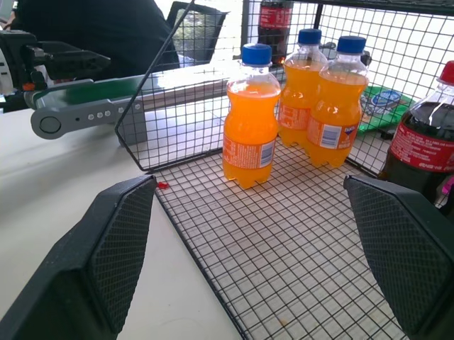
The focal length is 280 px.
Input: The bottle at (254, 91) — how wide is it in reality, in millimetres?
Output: approx. 52 millimetres
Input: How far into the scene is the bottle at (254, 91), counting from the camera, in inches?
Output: approx. 11.3 inches
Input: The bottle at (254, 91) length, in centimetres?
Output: approx. 16.1 centimetres
